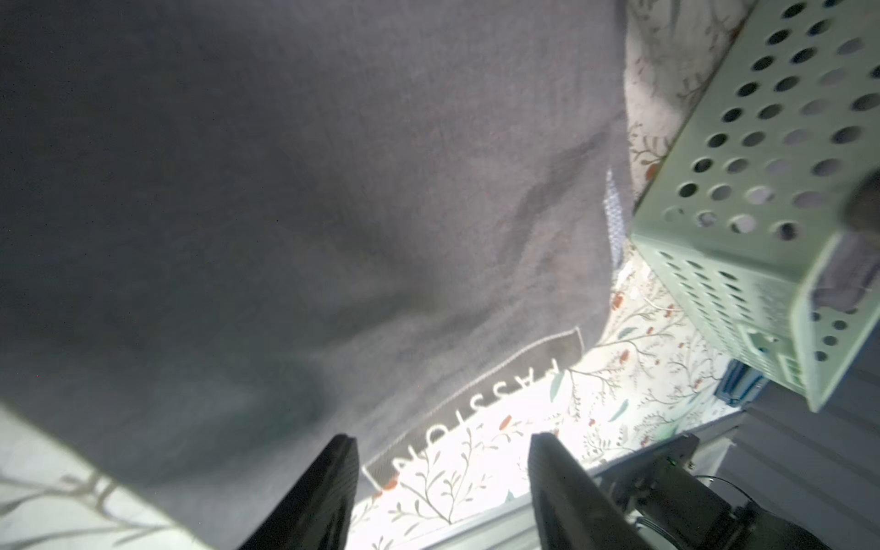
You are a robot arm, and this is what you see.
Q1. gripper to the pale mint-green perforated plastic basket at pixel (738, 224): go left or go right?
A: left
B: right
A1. B

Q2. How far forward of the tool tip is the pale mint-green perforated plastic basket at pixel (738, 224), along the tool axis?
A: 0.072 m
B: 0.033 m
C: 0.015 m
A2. A

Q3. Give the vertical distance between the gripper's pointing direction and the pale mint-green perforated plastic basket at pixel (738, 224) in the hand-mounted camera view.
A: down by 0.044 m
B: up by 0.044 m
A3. B

